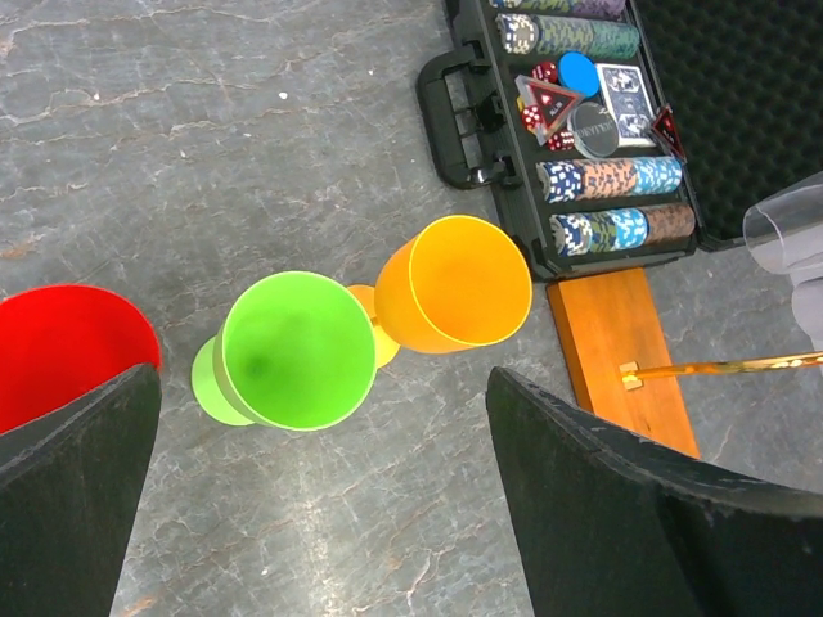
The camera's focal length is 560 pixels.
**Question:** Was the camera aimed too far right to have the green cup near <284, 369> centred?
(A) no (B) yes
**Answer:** (B) yes

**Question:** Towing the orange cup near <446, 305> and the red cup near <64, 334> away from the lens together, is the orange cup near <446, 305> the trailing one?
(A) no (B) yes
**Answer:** (A) no

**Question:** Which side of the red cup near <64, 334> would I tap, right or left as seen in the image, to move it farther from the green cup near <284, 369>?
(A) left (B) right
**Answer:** (B) right

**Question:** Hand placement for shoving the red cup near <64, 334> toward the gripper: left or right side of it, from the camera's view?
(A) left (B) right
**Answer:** (A) left

